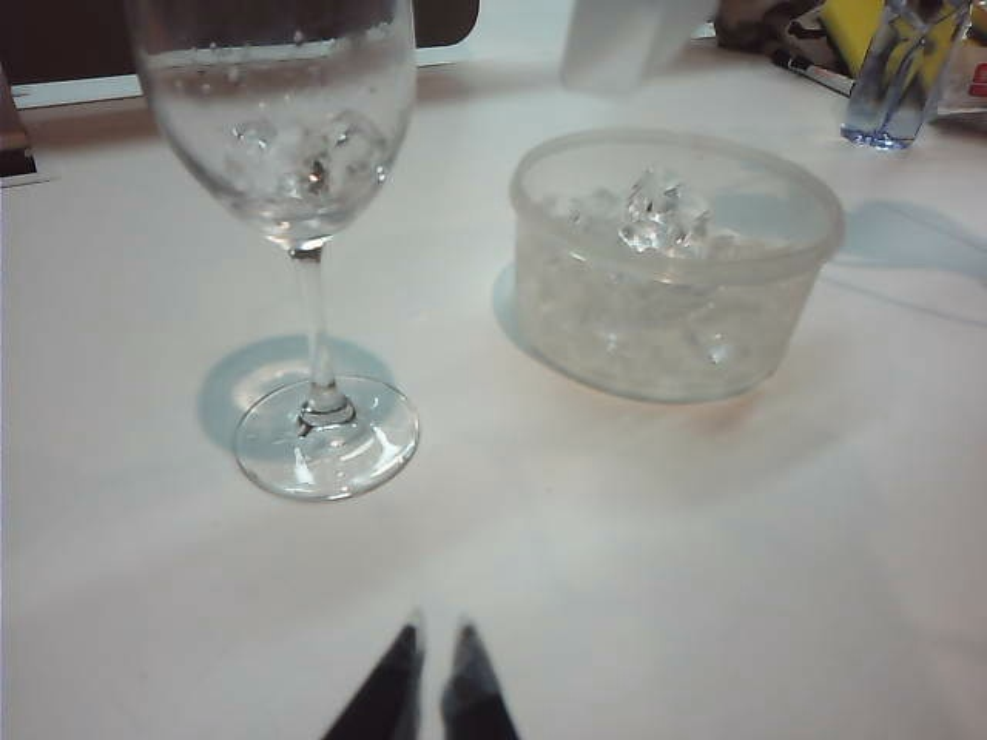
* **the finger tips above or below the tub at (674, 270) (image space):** below
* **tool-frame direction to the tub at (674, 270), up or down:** down
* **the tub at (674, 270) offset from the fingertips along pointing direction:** 0.201 m
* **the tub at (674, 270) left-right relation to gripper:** right
